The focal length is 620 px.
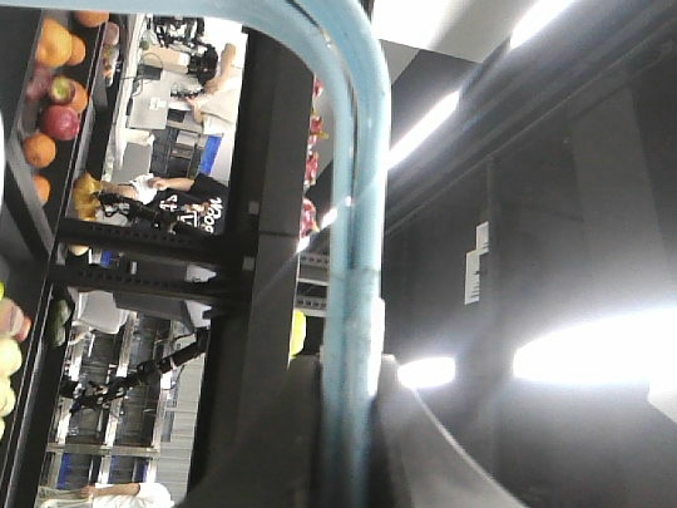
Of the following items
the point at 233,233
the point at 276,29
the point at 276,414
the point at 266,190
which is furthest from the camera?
the point at 233,233

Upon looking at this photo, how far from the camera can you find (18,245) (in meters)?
1.38

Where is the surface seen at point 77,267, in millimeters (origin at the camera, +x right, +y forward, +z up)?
(-708, 1697, -37)

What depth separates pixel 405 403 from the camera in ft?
0.32

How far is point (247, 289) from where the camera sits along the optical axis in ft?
5.79

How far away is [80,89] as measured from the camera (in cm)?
166.5

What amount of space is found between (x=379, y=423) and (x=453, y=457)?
1.9 cm

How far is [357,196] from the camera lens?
10.5 centimetres

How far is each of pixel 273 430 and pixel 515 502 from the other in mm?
33

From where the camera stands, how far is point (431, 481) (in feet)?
0.25

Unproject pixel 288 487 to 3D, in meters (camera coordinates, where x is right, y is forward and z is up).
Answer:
(-0.006, 0.075, -0.028)

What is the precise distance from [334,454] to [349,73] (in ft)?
0.21

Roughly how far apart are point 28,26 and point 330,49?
1.15 metres

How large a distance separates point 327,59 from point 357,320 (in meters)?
0.05

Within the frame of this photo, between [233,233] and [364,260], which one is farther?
[233,233]

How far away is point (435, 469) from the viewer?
0.262ft

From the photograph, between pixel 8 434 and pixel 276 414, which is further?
pixel 8 434

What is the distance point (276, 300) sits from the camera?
4.735ft

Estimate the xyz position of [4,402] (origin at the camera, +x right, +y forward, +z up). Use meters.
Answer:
(-0.722, 1.365, -0.320)

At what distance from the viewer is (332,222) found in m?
0.11

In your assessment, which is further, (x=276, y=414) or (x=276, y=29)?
(x=276, y=29)

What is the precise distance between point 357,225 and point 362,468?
41 mm

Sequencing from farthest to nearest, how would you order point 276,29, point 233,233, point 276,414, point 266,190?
point 233,233 → point 266,190 → point 276,29 → point 276,414
